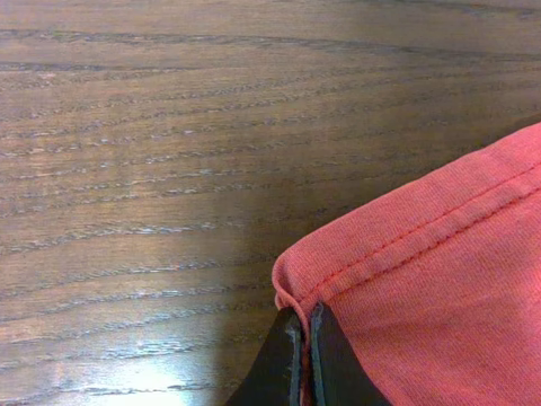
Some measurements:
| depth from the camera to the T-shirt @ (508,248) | 3.9 inches. |
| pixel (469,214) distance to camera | 3.9 inches. |
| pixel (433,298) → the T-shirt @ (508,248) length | 1.0 inches. |
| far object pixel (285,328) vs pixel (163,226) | Pixel (163,226). |
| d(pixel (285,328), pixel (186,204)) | 1.8 inches. |
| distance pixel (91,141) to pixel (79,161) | 0.3 inches. |
